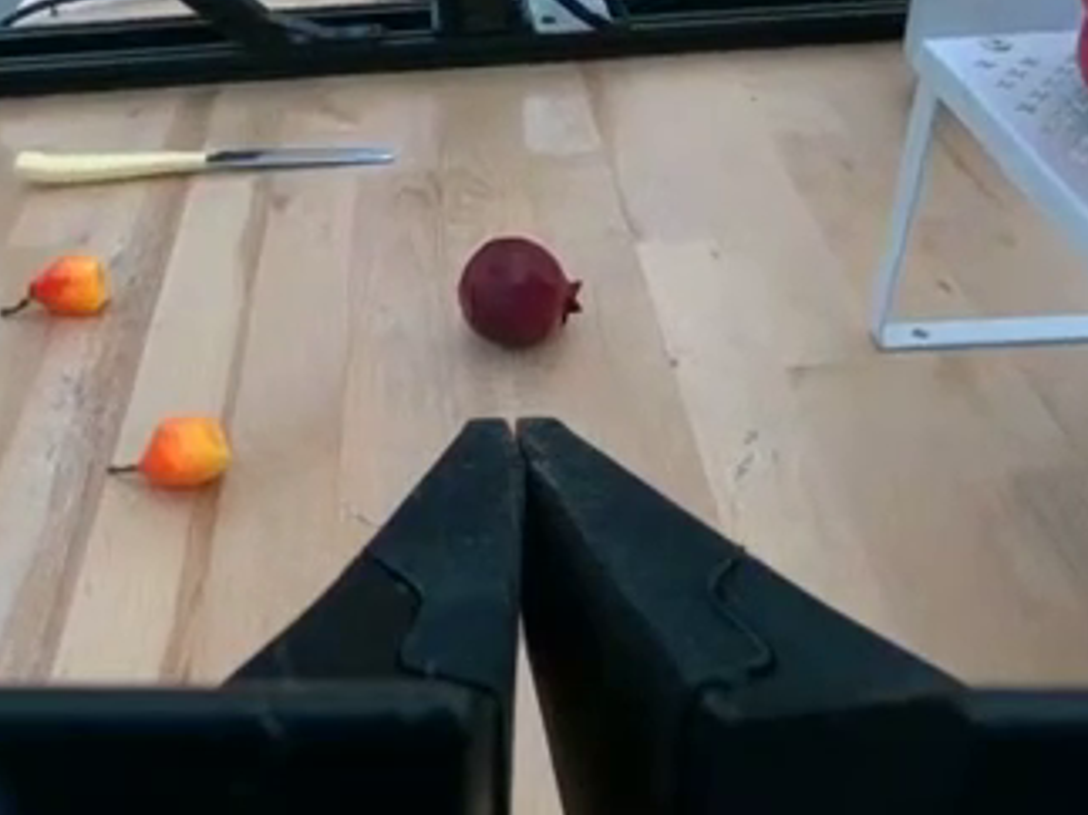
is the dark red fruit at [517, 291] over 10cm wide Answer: no
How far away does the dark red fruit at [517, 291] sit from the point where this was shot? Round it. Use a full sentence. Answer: Along the camera's viewing axis, the dark red fruit at [517, 291] is 0.46m out.
